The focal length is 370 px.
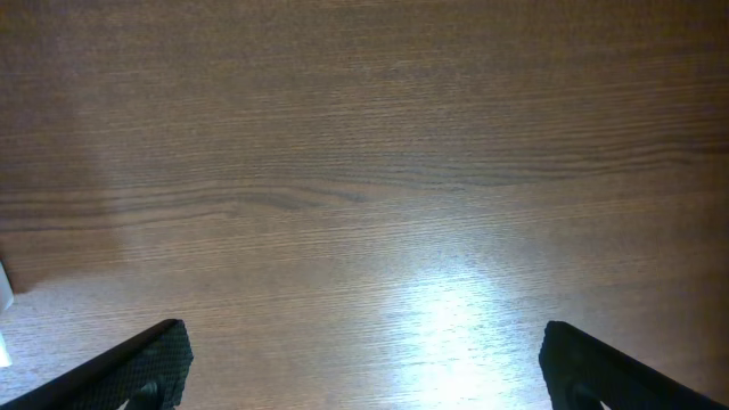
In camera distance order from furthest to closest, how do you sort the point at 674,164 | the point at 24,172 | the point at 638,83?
the point at 674,164 > the point at 638,83 > the point at 24,172

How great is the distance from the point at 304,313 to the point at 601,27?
0.315 m

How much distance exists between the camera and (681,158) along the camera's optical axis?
301 millimetres

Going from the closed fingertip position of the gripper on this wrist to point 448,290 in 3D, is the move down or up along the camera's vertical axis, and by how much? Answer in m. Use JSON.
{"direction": "down", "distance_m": 0.039}

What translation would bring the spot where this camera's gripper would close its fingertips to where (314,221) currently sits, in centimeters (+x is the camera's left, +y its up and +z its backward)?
(3.5, 2.1, -18.9)

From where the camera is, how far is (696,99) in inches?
11.42

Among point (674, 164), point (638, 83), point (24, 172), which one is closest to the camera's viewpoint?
point (24, 172)

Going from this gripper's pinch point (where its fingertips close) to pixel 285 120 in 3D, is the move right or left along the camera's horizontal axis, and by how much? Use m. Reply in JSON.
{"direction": "left", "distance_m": 0.054}

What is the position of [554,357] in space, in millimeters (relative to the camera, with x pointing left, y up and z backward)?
(-46, -37, -88)

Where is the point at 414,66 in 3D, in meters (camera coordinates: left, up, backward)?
(-0.038, 0.097, -0.262)

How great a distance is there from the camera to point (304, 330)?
307mm

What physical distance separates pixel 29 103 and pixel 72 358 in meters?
0.196

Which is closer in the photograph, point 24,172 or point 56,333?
point 24,172

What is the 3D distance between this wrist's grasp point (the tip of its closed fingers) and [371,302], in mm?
216

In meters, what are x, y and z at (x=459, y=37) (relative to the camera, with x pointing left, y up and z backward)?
(-0.070, 0.118, -0.260)

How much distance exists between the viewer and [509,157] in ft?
0.940

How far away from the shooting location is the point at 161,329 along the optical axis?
8.4 centimetres

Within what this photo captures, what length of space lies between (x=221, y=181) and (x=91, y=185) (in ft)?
0.296

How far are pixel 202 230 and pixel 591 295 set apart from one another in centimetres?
33.4

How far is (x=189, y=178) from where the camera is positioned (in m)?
0.266

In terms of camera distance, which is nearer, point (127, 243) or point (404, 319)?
point (127, 243)

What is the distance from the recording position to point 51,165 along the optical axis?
0.255 meters

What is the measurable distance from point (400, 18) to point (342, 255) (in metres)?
0.178

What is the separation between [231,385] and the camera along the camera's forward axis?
0.313 meters

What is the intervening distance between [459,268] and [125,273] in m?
0.262

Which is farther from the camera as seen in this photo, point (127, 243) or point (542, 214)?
point (542, 214)

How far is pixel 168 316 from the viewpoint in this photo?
0.291m
